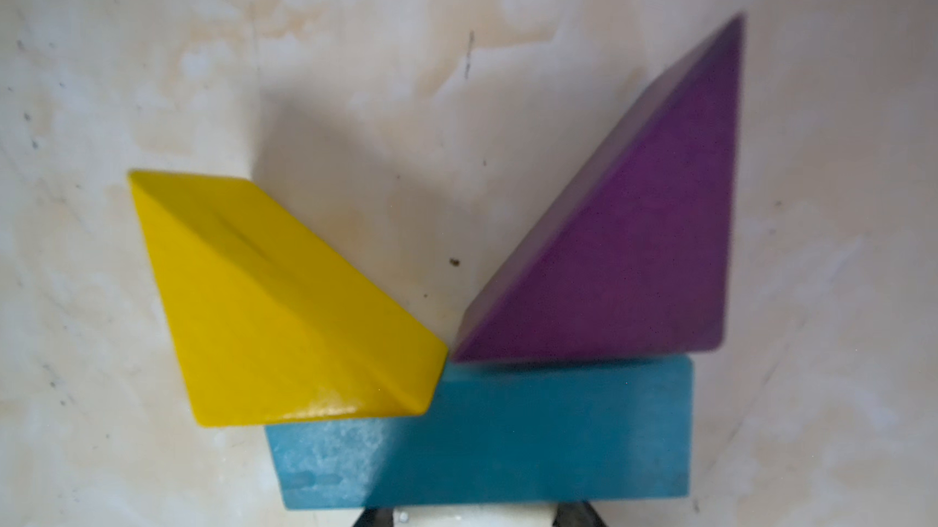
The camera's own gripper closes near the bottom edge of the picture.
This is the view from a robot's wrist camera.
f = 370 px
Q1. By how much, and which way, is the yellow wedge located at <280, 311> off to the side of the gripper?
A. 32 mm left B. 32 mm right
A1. A.

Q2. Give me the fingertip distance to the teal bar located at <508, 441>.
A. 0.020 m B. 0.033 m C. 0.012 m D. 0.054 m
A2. B.

